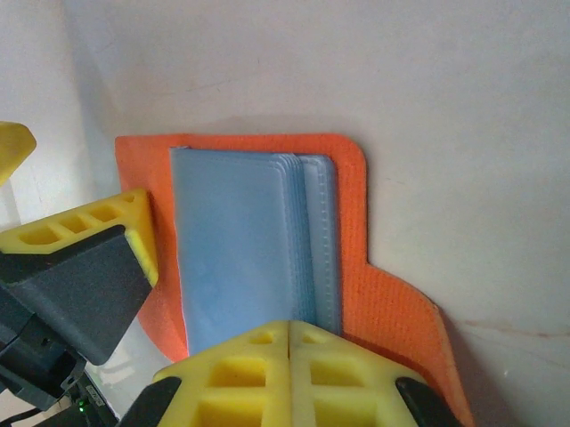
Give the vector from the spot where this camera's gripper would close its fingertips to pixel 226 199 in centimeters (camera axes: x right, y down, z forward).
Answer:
(-1.7, -3.7, 0.4)

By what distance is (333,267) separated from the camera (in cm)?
8.3

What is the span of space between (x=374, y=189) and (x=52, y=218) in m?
0.111

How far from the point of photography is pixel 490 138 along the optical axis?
0.058m

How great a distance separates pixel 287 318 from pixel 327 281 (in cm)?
1.5

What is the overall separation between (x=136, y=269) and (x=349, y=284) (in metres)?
0.088

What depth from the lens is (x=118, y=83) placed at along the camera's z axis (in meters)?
0.162

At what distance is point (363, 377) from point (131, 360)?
233 mm

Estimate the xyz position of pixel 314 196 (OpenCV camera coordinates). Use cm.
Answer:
(0.7, -0.4, 8.1)

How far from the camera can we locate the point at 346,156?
7.8cm

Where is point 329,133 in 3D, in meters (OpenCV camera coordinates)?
(0.011, -0.018, 0.080)

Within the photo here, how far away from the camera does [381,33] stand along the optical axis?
0.223 feet

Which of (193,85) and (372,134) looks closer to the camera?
(372,134)

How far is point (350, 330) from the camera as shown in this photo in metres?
0.086

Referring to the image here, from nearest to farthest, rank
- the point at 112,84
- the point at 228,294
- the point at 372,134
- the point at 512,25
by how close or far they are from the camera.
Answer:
the point at 512,25, the point at 372,134, the point at 228,294, the point at 112,84

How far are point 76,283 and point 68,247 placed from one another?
1.2 centimetres

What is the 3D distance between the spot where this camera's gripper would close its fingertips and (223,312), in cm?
2.6

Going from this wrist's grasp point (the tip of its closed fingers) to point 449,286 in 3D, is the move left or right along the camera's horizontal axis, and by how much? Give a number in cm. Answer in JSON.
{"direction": "right", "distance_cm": 3.2}

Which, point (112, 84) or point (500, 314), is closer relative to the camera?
point (500, 314)

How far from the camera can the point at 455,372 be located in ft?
0.220

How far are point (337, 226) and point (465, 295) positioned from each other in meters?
0.030

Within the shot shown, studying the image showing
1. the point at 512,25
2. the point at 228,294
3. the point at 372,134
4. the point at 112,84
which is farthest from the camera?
the point at 112,84

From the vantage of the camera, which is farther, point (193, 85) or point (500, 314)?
point (193, 85)

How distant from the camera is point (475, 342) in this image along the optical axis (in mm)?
68

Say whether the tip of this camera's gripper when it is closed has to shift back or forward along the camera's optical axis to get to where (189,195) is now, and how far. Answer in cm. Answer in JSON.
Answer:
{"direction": "forward", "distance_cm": 1.9}

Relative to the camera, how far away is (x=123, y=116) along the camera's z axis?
0.165 m

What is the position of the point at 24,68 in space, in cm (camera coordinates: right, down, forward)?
(-21.9, -12.3, 29.4)
